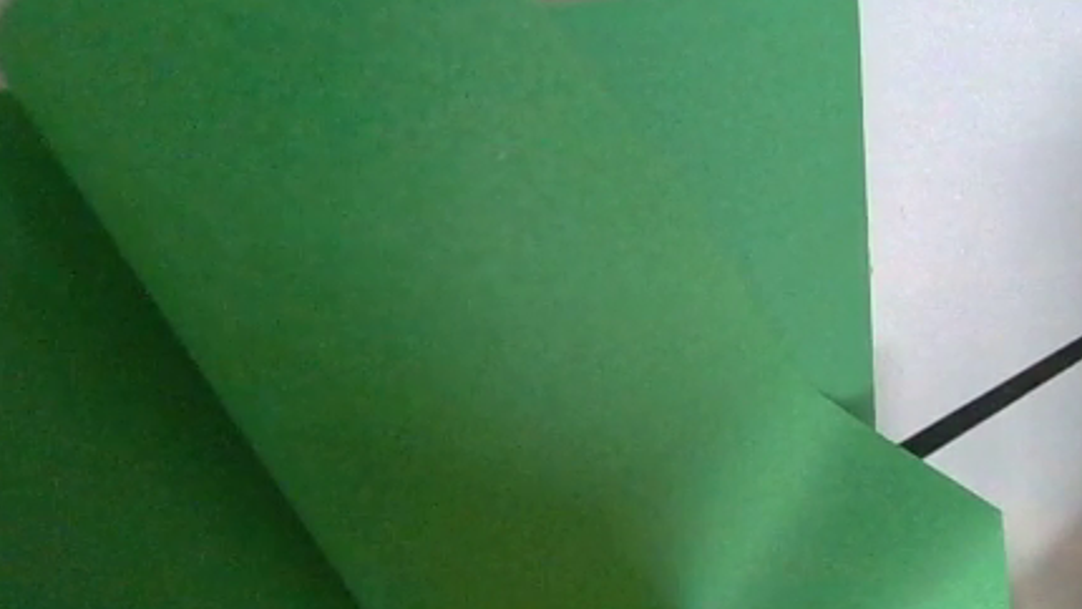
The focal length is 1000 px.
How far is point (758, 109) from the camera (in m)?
0.087
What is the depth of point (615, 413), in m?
0.077
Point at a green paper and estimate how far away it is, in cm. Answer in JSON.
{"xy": [456, 300], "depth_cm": 6.6}
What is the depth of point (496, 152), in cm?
6.6
